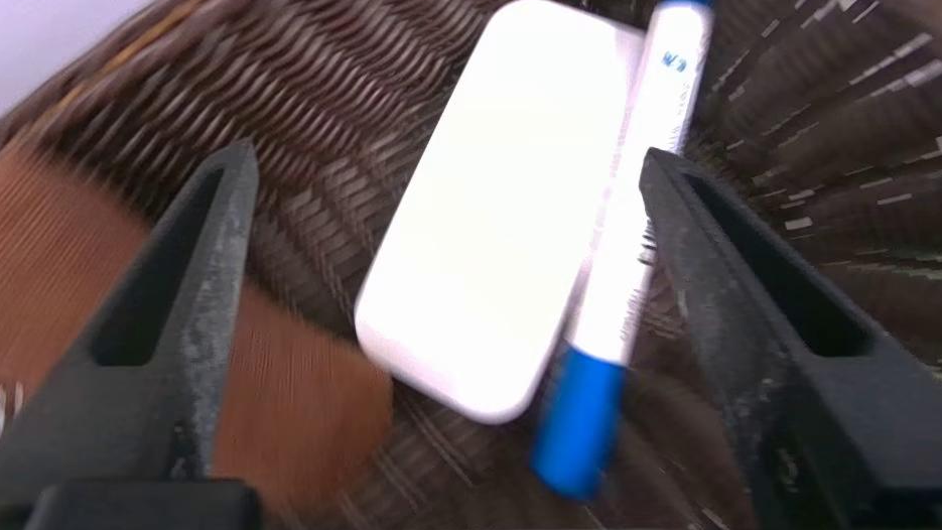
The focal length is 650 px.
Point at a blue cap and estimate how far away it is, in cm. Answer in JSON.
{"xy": [576, 433], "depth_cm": 18.2}
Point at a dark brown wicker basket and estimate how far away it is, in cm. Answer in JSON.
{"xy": [867, 126], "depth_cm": 15.8}
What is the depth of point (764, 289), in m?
0.092
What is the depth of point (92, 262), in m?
0.160
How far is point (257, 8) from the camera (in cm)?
18.1
